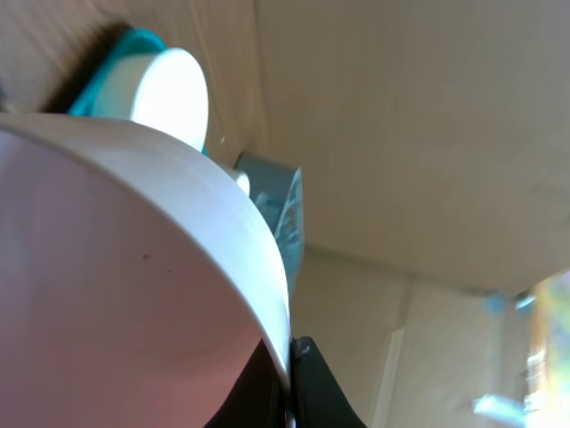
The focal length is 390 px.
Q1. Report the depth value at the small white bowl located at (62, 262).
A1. 127 mm

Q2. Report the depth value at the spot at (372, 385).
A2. 1177 mm

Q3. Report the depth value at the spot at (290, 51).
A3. 612 mm

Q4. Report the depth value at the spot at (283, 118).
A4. 763 mm

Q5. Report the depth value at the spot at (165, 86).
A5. 290 mm

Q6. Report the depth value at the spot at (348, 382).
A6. 1185 mm

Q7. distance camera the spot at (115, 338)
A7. 136 mm

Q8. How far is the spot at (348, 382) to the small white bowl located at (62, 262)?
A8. 1202 mm

